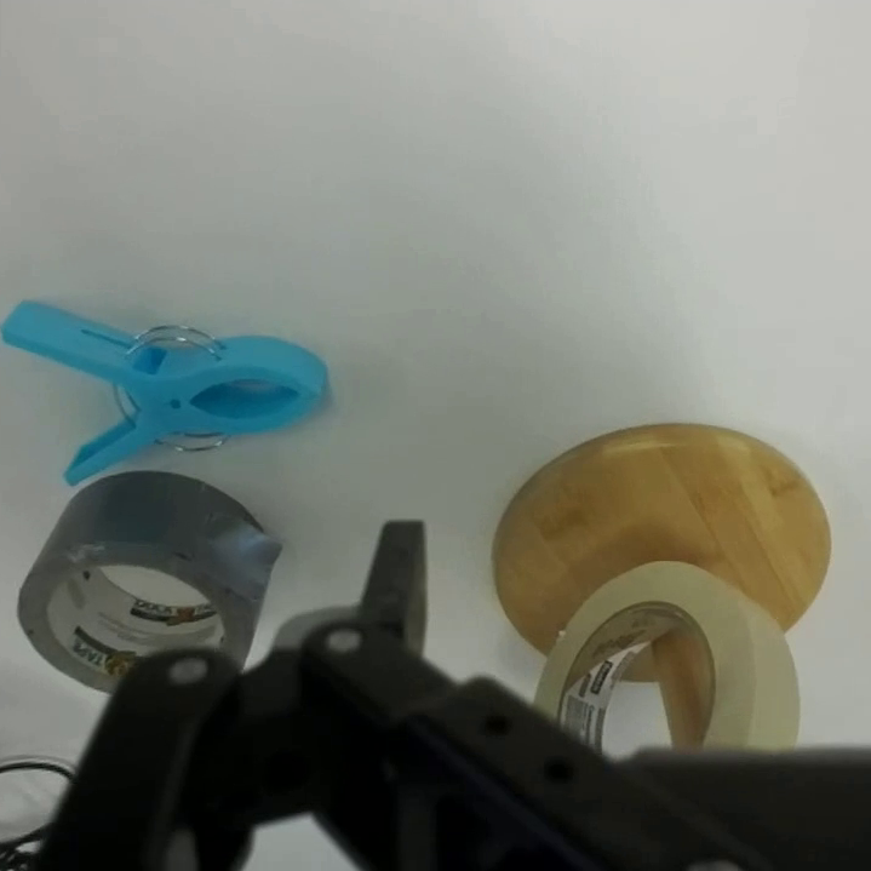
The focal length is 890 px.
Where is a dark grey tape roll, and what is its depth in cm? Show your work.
Location: (149, 521)
Opposite edges: (42, 550), (256, 621)
Size in the image = sqrt((256 - 42)^2 + (621 - 550)^2) = 225 px
Actual size: about 9.6 cm
Distance = focal length * actual size / size in the image = 890 * 9.6 / 225 = 38.0 cm
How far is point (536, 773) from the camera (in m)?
0.09
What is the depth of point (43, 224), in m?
0.34
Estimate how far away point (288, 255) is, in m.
0.35
